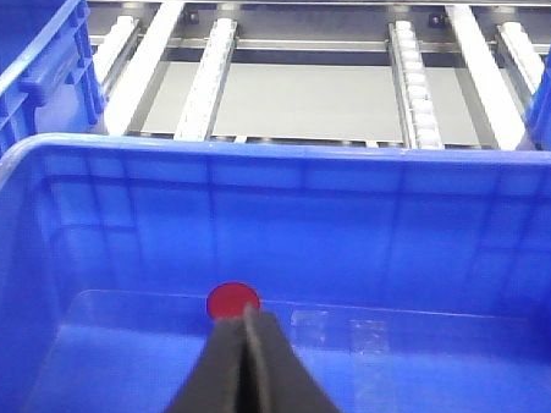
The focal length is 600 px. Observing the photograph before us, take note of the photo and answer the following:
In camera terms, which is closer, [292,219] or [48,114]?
[292,219]

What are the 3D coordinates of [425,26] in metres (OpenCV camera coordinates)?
(0.253, -0.305, 1.039)

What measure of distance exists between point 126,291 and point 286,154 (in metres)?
0.206

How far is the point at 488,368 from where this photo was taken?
482 mm

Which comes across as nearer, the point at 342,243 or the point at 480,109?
the point at 342,243

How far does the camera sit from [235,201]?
17.93 inches

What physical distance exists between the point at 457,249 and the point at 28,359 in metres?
0.336

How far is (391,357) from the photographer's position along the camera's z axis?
1.599ft

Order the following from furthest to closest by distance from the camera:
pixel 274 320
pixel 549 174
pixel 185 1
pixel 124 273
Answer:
pixel 185 1
pixel 124 273
pixel 549 174
pixel 274 320

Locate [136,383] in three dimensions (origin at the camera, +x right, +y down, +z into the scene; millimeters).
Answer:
(-108, 137, 464)

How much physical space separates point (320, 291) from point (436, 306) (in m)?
0.096

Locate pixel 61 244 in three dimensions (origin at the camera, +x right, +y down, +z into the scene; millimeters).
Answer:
(-176, 32, 486)

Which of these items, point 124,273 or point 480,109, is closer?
point 124,273

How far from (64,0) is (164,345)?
1.443 feet

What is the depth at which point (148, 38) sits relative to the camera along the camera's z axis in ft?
3.038

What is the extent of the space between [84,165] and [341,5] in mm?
712

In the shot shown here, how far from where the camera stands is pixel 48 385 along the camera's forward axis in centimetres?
46.0

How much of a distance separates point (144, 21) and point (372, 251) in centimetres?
72.8

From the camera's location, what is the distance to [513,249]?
471 millimetres

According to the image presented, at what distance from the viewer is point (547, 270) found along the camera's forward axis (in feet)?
1.577

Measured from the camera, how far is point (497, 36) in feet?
3.362

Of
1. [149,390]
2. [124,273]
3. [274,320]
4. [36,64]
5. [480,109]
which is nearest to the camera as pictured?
[274,320]

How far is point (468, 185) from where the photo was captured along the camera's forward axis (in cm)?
43.5
